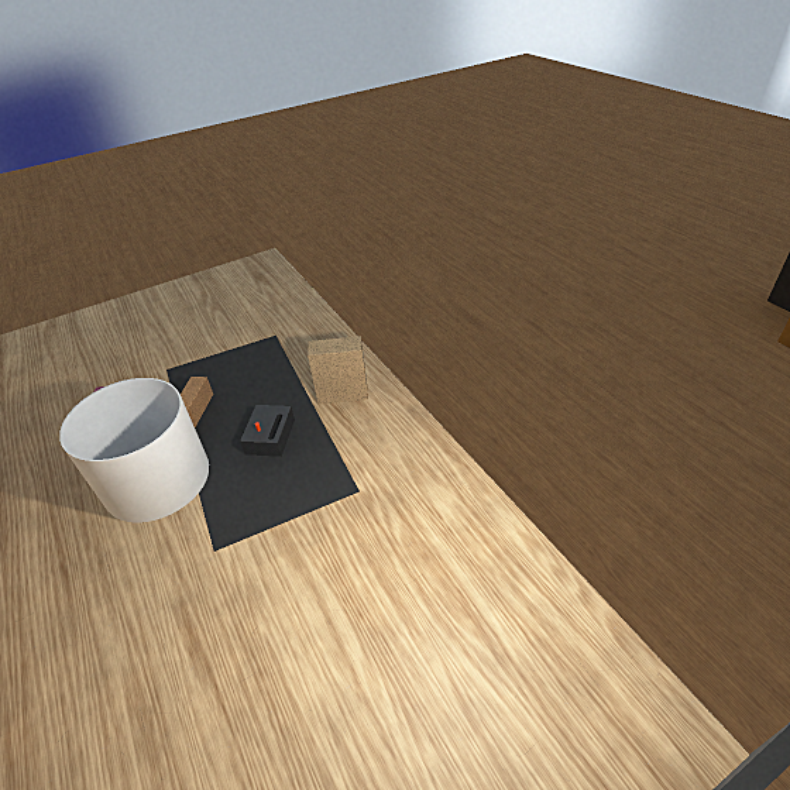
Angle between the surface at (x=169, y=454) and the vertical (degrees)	0
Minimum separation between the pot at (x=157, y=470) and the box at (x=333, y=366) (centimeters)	22.2
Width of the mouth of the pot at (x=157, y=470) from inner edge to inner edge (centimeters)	17.4
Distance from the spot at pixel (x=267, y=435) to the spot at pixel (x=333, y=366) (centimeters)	17.0
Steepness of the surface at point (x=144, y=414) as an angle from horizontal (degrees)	90
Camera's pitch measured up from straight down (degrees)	47
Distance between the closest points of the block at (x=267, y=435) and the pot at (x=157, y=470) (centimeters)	6.3
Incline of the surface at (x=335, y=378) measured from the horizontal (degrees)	90
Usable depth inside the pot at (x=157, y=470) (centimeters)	14.5
